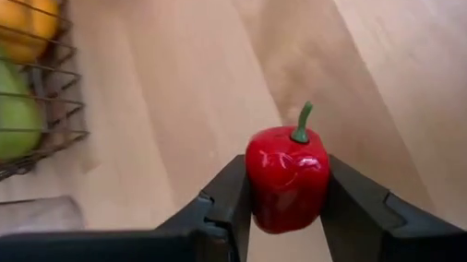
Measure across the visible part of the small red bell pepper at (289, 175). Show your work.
Actual size ≈ 3.3 cm
Endpoints: (281, 126), (298, 229)
Size in the image = √((298 − 281)² + (229 − 126)²) = 104 px
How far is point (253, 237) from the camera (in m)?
0.160
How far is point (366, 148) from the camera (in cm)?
13.0
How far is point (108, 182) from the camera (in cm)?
23.3
